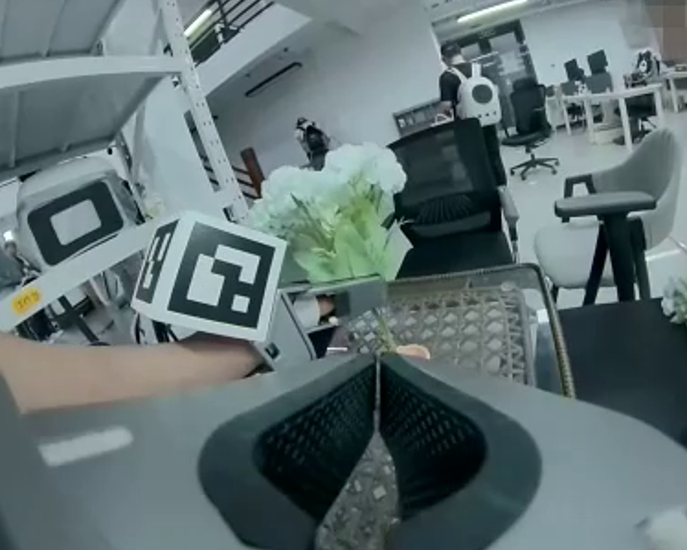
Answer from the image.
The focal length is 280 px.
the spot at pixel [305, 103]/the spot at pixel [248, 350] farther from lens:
The spot at pixel [305, 103]
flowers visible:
Yes
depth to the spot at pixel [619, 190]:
71 cm
